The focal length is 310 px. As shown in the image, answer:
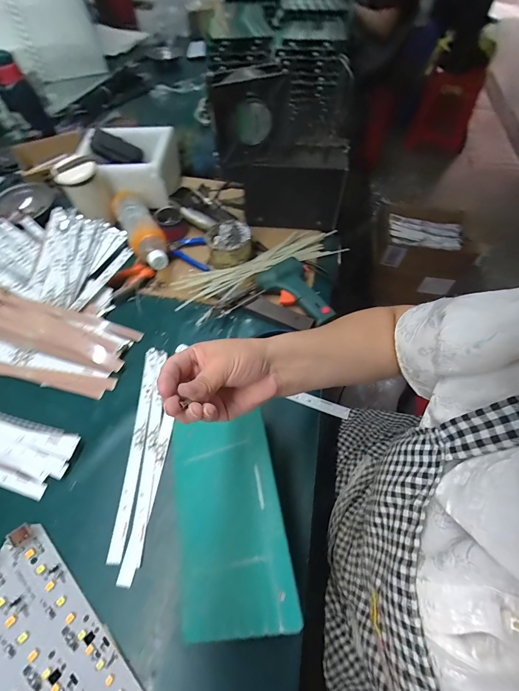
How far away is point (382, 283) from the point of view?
138.6 cm

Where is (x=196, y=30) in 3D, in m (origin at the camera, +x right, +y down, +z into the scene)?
(-0.259, -1.295, 1.274)

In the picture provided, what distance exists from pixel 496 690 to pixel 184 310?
1.773 ft

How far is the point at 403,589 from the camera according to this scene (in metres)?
0.225

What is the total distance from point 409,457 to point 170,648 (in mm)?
327

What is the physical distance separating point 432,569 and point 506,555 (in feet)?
0.180

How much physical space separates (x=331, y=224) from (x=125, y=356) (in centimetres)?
46.8

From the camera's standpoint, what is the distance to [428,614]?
0.207 metres

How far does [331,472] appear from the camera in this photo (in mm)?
529

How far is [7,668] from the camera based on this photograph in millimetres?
139

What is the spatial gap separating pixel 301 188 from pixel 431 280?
906mm

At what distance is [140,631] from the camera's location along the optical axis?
340 millimetres

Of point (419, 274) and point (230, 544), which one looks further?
point (419, 274)

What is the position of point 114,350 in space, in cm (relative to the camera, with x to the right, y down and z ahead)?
(-23.5, 0.8, 50.3)

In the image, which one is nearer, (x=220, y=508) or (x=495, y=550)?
(x=495, y=550)

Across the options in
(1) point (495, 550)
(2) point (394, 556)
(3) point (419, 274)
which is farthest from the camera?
(3) point (419, 274)

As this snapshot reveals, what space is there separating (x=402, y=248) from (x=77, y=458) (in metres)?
1.197

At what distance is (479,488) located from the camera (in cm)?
20.3

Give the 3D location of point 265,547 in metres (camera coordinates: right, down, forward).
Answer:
(0.007, 0.212, 0.327)

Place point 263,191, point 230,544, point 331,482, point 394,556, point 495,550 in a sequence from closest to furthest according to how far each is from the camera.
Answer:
point 495,550, point 394,556, point 230,544, point 331,482, point 263,191

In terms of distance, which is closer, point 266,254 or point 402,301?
point 266,254

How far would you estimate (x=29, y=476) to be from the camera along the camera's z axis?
0.422 metres

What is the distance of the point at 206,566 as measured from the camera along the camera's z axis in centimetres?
35.4
